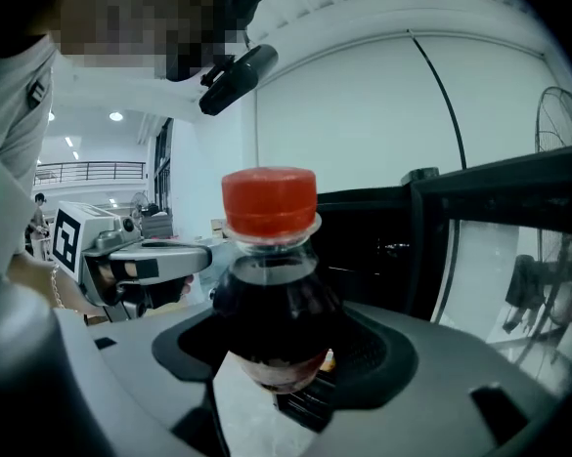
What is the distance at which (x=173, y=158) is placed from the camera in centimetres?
241.7

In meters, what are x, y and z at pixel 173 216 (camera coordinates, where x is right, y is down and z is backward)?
(-2.387, -0.268, -2.680)

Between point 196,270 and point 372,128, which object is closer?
point 196,270

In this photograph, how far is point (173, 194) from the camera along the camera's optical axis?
2.546 m

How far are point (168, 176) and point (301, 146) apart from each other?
429.8 centimetres

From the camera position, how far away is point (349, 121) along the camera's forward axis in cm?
98.0

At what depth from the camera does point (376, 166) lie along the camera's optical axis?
94.8cm

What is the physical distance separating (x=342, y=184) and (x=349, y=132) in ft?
1.372

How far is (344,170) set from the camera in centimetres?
108.4

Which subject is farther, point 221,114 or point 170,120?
point 170,120

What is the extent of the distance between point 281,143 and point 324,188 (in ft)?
2.106

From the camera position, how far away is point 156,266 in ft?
0.379

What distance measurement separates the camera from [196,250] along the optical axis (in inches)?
5.59

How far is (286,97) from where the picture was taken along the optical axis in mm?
1218

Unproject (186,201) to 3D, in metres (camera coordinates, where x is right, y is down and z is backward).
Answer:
(-1.698, -0.466, -2.214)

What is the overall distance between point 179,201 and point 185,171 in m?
0.611

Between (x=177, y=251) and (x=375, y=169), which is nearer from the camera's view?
(x=177, y=251)

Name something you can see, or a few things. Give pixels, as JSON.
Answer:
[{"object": "bottle", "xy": [275, 312]}]
